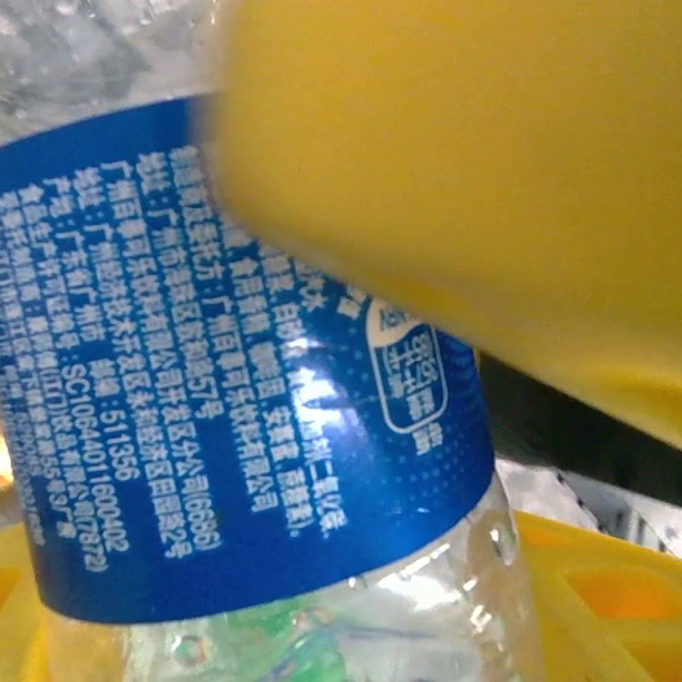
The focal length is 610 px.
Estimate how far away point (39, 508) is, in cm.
5.8
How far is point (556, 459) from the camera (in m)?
0.121
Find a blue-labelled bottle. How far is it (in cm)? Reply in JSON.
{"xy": [259, 492], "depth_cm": 5.3}
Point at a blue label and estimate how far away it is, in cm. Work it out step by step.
Location: (239, 434)
Edges: (168, 102), (285, 596)
Apparent size = sqrt((285 - 168)**2 + (596 - 102)**2) = 508 px
Physical size ~ 4.4 cm
Distance = focal length * physical size / apparent size = 610 * 4.4 / 508 = 5.3 cm
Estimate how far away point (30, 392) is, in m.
0.057
